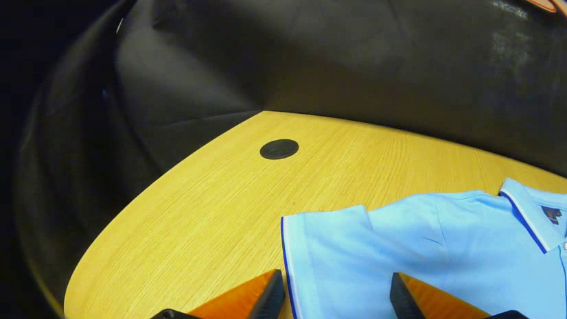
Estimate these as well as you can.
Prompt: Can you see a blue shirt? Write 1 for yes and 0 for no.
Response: 1

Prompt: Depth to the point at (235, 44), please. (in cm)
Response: It's 32.5 centimeters away.

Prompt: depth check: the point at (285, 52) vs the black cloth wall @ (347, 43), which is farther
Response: The more distant is the point at (285, 52).

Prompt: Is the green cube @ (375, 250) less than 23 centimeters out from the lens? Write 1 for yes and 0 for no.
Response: I can't spot any green cube.

